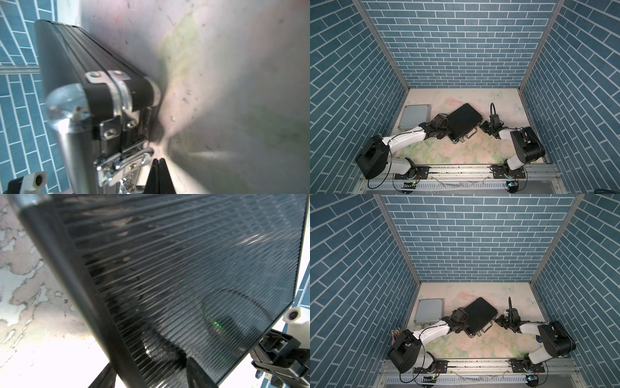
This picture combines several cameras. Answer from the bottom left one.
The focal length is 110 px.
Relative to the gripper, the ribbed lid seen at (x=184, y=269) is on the right.
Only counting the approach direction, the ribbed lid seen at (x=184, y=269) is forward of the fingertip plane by 1.5 cm.
